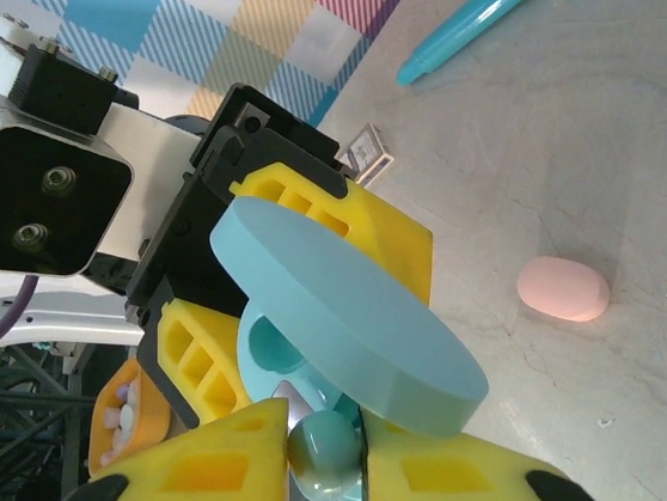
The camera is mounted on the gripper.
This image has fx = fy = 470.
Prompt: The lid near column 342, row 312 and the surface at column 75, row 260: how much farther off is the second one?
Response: Looks like 67 millimeters.

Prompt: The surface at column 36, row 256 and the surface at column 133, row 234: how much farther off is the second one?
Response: Looks like 42 millimeters.

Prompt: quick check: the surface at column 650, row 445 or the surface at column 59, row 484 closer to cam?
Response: the surface at column 650, row 445

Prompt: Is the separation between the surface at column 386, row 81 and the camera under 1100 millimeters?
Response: yes

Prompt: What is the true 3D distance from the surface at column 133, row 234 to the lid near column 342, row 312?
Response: roughly 125 millimeters

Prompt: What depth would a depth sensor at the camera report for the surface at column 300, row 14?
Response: It's roughly 629 millimeters from the lens.

